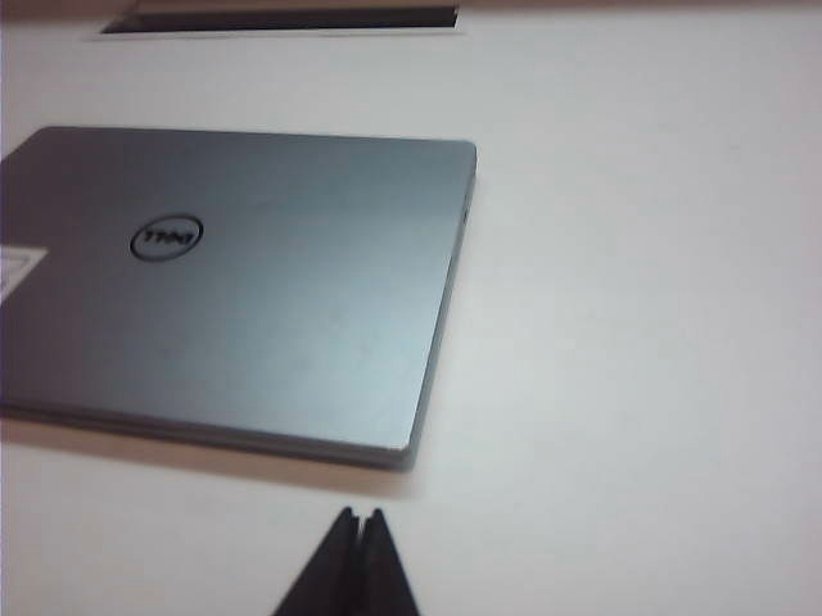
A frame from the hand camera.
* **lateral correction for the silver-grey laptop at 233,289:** left
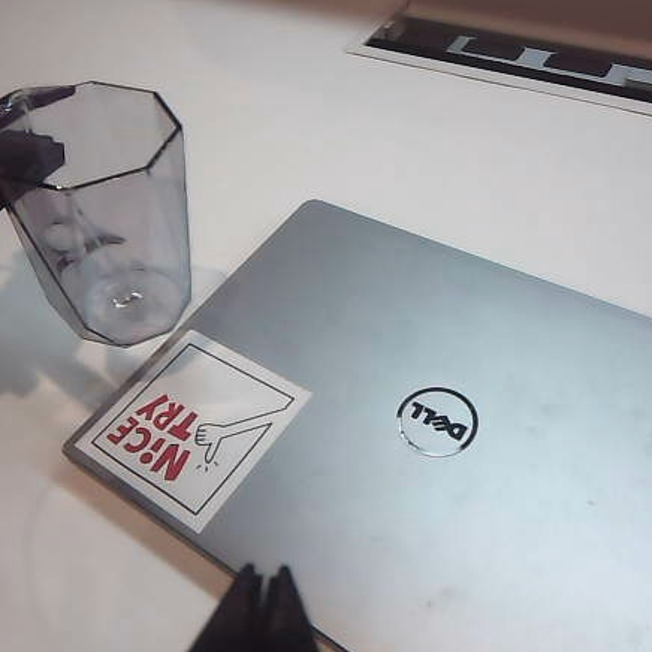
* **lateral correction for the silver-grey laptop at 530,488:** right
